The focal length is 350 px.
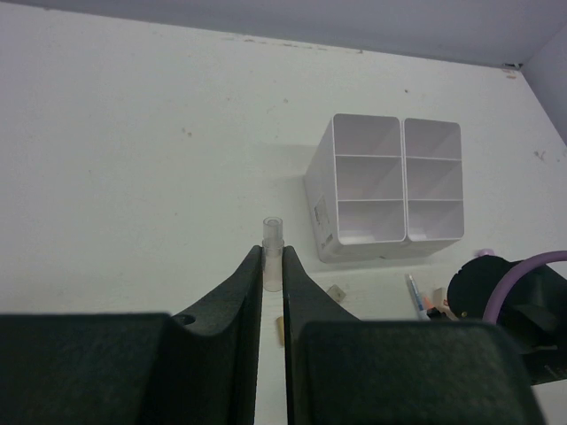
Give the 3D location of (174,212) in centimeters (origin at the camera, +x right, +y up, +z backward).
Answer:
(-14.7, 0.3, -44.7)

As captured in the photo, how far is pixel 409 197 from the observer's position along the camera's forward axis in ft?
1.698

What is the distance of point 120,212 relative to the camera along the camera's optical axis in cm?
42.8

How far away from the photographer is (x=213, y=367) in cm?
5.4

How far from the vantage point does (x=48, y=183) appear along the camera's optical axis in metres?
0.422

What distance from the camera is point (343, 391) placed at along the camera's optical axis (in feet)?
0.111

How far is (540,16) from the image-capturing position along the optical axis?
751 millimetres

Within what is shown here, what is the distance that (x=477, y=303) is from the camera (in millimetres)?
249

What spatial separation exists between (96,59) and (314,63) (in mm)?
370

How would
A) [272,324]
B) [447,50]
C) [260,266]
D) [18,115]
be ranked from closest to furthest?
[260,266] < [272,324] < [18,115] < [447,50]

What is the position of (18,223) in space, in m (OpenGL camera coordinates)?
(-0.311, -0.010, -0.392)

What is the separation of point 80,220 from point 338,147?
33.4 cm

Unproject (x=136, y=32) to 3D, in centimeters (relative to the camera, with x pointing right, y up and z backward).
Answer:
(-25.5, 30.7, -57.3)

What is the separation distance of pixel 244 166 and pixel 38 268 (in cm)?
27.9

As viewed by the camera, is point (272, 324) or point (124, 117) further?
point (124, 117)

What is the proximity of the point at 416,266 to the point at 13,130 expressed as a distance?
57.7cm

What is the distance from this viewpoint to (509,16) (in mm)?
739

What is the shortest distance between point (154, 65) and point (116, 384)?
0.611 m

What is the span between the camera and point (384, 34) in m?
0.730

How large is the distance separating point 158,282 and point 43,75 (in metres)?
0.353

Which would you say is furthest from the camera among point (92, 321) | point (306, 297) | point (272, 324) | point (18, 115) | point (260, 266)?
point (18, 115)

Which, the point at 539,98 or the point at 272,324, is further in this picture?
the point at 539,98

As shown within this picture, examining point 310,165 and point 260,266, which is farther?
point 310,165
